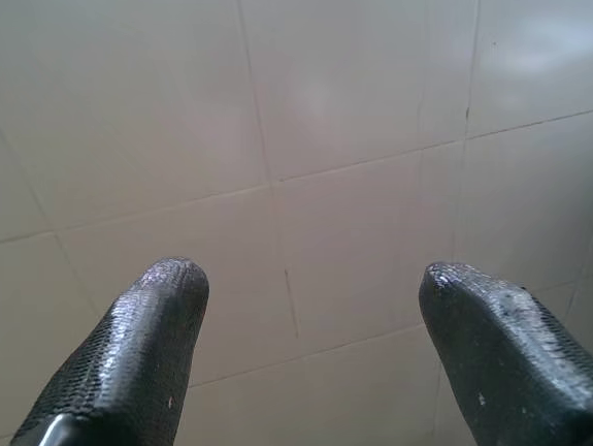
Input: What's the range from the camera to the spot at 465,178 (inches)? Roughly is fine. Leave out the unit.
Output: 17
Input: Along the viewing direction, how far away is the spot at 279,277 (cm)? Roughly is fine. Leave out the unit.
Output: 45
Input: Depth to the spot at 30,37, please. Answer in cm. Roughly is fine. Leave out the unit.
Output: 28
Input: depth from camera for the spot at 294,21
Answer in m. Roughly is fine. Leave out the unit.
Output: 0.31
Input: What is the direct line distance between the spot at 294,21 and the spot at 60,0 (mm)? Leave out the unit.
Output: 155
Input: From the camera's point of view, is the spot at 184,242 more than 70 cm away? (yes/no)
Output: no
